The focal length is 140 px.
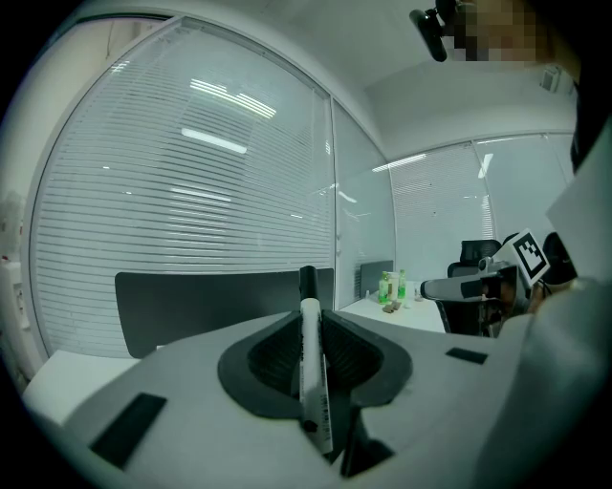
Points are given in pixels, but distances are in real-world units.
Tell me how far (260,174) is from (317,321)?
1.794 ft

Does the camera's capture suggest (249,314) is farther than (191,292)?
Yes

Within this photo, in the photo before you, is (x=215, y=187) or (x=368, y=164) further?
(x=368, y=164)

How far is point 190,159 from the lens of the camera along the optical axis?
33.6cm

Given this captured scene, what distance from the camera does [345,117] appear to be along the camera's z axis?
1.03 m

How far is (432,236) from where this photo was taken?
53.49 inches

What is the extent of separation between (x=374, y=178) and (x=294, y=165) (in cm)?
102.5

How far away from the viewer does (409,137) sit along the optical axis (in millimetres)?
1425

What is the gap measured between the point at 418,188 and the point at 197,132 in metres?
2.12

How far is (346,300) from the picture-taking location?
2.761 ft

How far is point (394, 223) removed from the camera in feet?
5.47

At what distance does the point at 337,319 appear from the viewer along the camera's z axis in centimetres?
9.1

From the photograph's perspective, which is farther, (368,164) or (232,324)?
(368,164)

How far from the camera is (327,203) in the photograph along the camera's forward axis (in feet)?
2.51

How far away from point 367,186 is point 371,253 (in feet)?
1.89

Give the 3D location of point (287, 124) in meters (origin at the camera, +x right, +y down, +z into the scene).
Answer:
(-0.103, -0.584, 0.603)

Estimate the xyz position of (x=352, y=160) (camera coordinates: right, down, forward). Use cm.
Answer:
(34.2, -62.0, 100.5)

